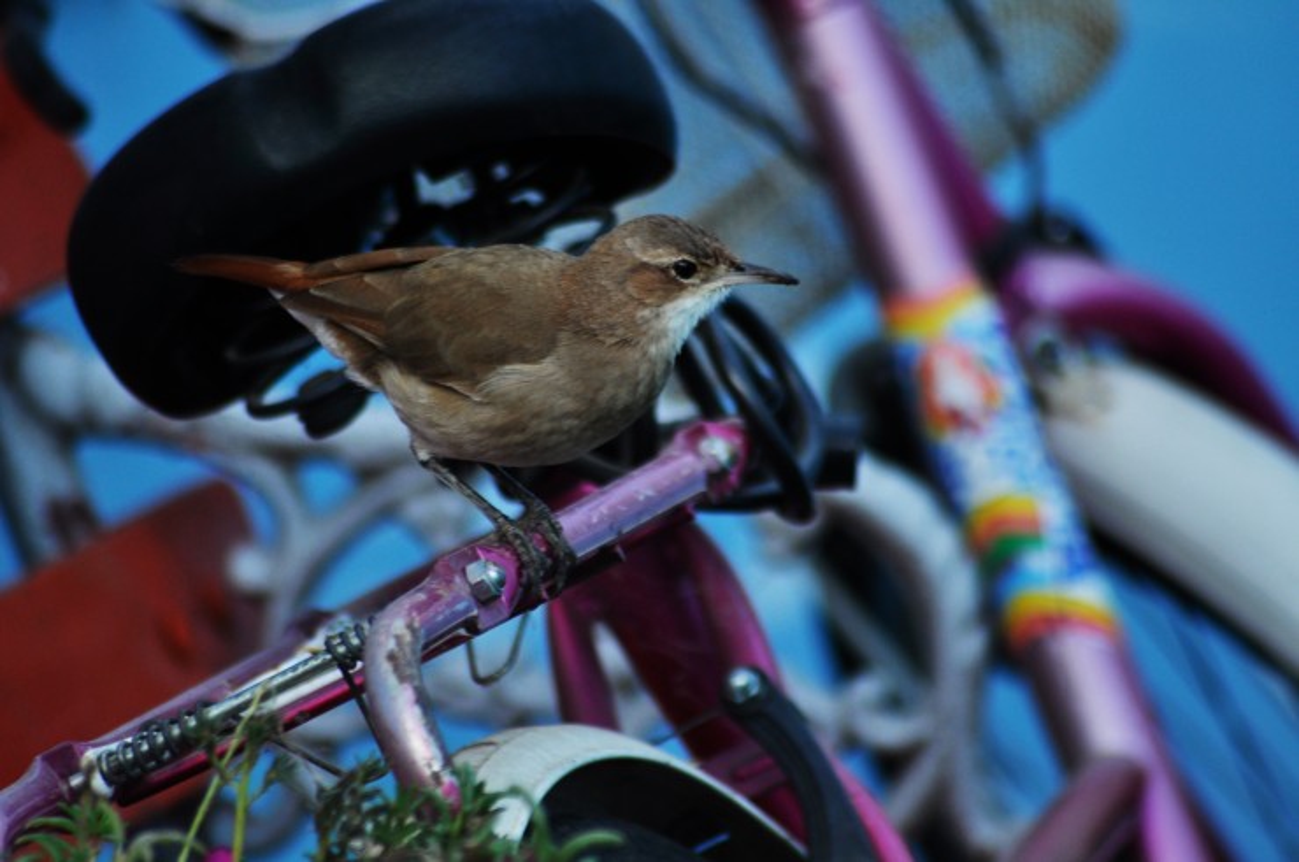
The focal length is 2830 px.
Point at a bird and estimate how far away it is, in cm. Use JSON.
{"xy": [508, 336], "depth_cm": 84.0}
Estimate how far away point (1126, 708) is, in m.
1.111
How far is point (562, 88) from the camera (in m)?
0.814
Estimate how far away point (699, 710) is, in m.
0.895
